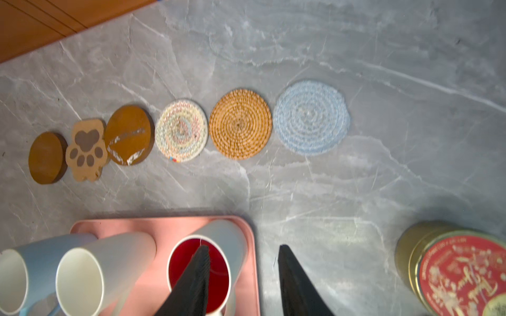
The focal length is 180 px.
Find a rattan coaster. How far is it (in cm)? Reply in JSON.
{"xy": [241, 117], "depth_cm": 28.9}
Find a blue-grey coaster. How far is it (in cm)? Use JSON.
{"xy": [311, 115], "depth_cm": 26.2}
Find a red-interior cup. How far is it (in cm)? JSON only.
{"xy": [183, 252], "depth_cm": 23.1}
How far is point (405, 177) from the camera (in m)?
0.232
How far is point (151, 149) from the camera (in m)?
0.333
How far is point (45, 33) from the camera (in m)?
0.430
